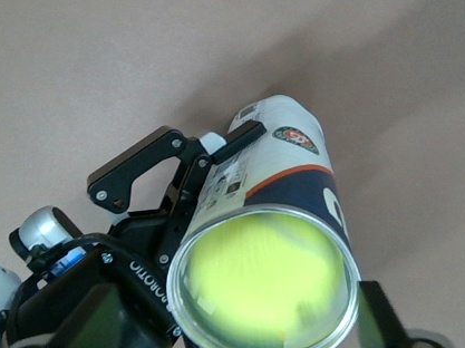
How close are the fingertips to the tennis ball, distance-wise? 2.9 cm
